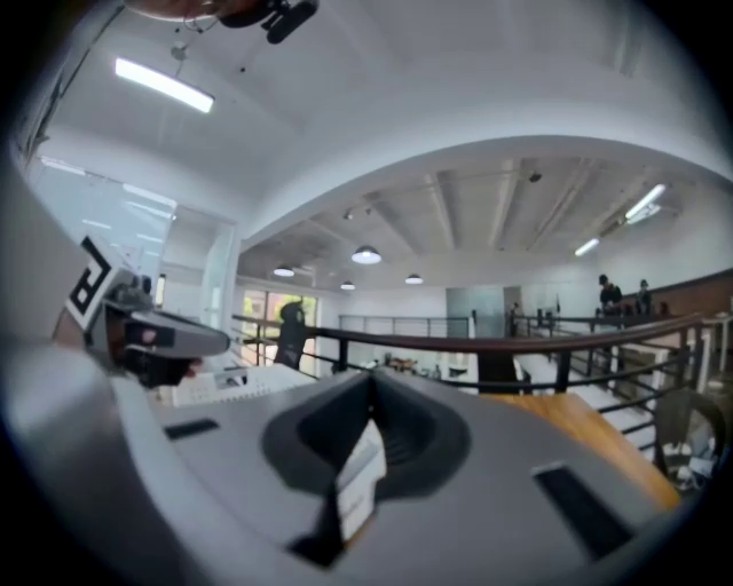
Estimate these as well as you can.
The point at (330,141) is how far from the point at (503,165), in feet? 9.5 ft
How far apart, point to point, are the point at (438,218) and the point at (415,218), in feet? 2.1 ft
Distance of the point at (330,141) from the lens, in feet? 5.4 ft
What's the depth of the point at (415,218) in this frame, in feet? 14.9 ft
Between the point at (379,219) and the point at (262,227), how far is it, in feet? 10.4 ft
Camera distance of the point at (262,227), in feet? 6.7 ft
